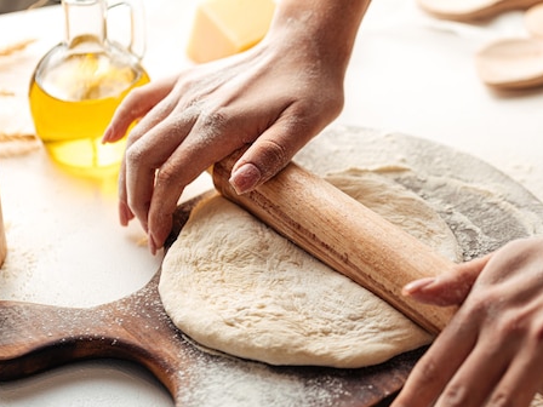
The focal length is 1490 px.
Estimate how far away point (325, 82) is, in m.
0.931
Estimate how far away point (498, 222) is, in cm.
92.8
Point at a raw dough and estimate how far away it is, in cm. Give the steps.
Pixel: (290, 285)
Edge pixels: (159, 290), (459, 256)
Apparent size = √((459 - 159)² + (290 - 256)²) = 302 px
True size ≈ 17.1 cm
Distance from the camera = focal length · true size / apparent size = 1490 · 17.1 / 302 = 84.4 cm
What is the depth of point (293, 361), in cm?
80.5
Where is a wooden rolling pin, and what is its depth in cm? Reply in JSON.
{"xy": [361, 247], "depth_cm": 83.8}
